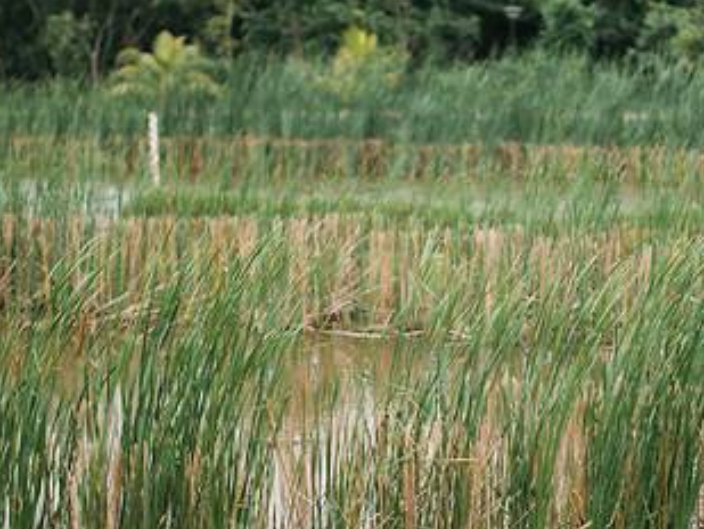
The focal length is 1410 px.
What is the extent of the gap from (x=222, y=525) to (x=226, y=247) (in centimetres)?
224

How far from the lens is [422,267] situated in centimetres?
633

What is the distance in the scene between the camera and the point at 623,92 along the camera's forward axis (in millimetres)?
13328

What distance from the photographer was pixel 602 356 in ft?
15.4

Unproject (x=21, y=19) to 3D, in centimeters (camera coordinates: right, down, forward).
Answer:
(-831, -619, 3628)

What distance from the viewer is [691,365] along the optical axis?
4.47 m

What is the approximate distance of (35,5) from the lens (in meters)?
35.5

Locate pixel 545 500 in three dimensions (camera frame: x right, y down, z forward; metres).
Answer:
(0.58, 0.71, 4.21)

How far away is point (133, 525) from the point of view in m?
4.05

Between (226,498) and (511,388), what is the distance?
3.12ft

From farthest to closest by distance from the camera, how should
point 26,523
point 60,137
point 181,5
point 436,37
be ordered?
point 181,5
point 436,37
point 60,137
point 26,523

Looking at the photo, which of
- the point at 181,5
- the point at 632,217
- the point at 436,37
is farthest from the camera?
the point at 181,5

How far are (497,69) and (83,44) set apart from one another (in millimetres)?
18644

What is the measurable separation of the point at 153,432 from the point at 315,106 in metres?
10.1

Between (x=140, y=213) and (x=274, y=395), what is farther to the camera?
(x=140, y=213)

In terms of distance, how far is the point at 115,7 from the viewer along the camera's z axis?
3547cm

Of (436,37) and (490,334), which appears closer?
(490,334)

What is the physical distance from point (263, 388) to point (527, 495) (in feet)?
2.90

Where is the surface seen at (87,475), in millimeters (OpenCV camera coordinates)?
(-737, 590, 4028)

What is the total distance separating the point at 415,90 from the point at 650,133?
115 inches

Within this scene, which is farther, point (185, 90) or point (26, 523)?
point (185, 90)

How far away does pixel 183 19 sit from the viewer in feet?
115

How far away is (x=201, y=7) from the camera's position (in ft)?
112
